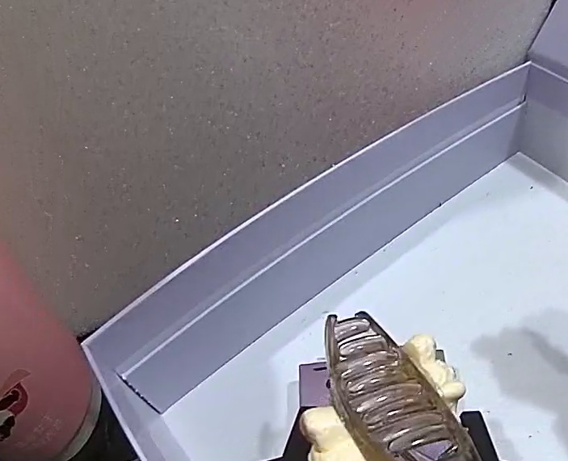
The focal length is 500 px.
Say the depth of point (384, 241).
8.3 in
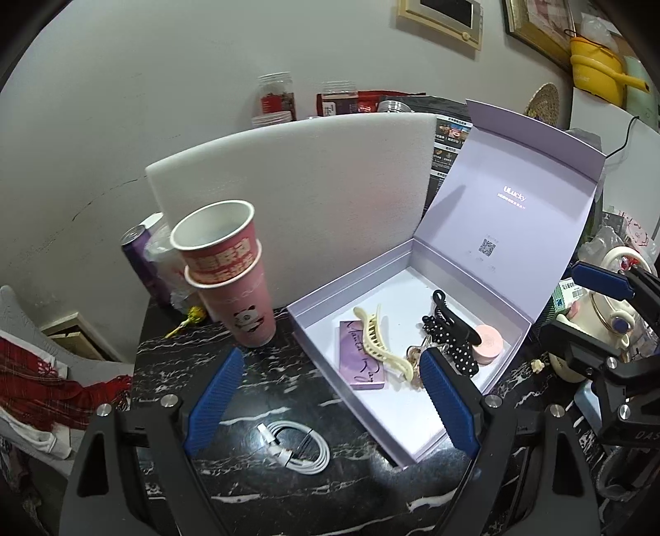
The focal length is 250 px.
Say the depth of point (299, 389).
10.9 in
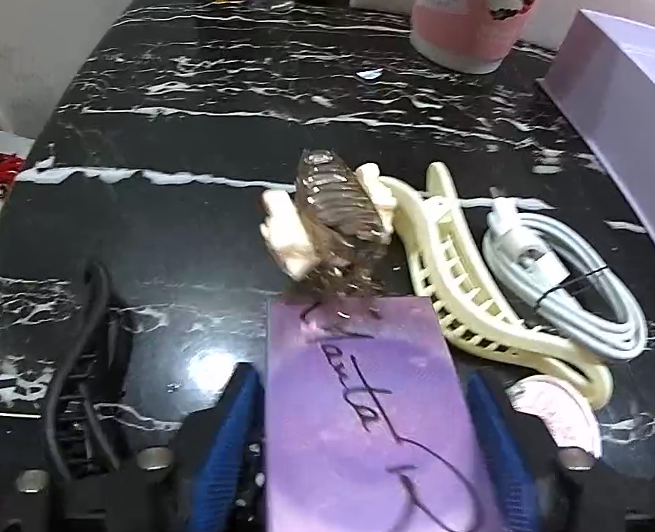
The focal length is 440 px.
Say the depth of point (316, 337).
4.6 in
